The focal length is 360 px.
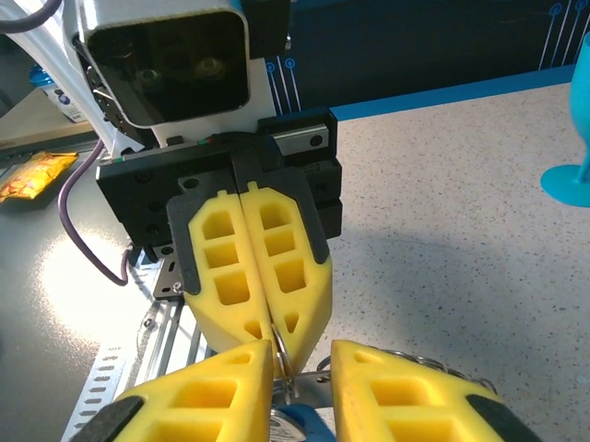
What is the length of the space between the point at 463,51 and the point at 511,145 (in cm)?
22.0

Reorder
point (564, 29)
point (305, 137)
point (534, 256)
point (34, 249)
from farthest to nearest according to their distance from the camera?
1. point (564, 29)
2. point (34, 249)
3. point (534, 256)
4. point (305, 137)

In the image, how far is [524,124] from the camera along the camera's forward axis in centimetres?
52.0

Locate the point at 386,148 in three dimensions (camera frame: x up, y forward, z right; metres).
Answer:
(0.115, 0.547, 0.137)

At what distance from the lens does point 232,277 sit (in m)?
0.119

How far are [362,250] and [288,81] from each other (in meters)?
0.385

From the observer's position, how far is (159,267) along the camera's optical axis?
1.526 ft

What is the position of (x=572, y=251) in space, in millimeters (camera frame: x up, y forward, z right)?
(-28, 363, 281)

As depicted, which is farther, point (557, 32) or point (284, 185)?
point (557, 32)

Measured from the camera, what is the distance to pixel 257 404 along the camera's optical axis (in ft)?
0.219

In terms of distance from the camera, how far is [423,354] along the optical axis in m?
0.322

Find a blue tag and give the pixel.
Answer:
[297, 426]

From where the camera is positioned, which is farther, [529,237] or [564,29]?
[564,29]

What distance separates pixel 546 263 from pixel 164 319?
16.06 inches

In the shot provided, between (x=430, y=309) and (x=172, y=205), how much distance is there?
29.5 cm

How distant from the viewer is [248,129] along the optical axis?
0.541ft

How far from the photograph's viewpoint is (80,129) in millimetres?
740

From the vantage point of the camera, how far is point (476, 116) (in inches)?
22.02
